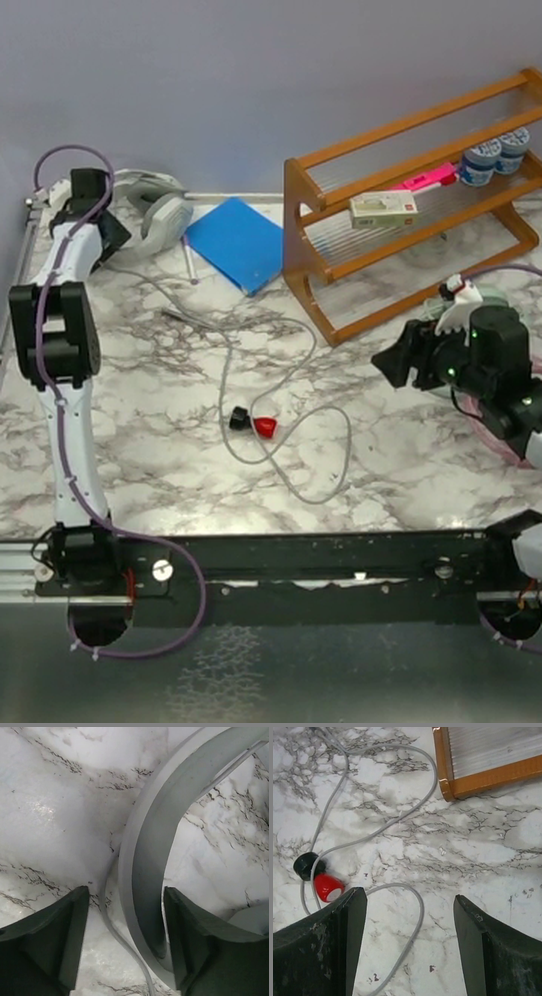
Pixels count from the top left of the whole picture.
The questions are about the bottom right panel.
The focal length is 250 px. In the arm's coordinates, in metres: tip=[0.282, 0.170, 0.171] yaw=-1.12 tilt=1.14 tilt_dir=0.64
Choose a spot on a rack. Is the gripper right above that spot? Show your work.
Rack: at (530, 769)
Spot straight below the gripper: (467, 912)
Offset right in the picture ≈ 0.084 m
Offset up in the picture ≈ 0.145 m
Picture right, in the arm's axes = (cos(yaw), sin(yaw)) = (cos(-1.12), sin(-1.12)) = (0.436, -0.900)
Picture up, in the arm's axes = (-sin(yaw), cos(yaw)) = (0.900, 0.436)
Move = offset right × picture right + offset up × picture up = 0.084 × (0.436, -0.900) + 0.145 × (0.900, 0.436) = (0.167, -0.012) m
Goal = tip + move = (0.282, 0.170) + (0.167, -0.012) = (0.449, 0.158) m
Length of the move = √(0.167² + (-0.012)²) = 0.167 m
Lined up (within 0.02 m)? 0.167 ≥ 0.02, so no
